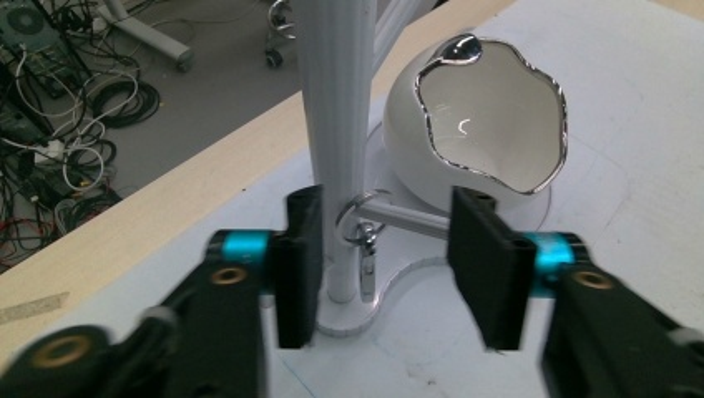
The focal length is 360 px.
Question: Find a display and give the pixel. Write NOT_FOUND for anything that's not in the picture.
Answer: NOT_FOUND

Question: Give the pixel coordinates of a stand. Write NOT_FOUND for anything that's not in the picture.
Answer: [337, 125]

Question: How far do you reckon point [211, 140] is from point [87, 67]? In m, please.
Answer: ~0.647 m

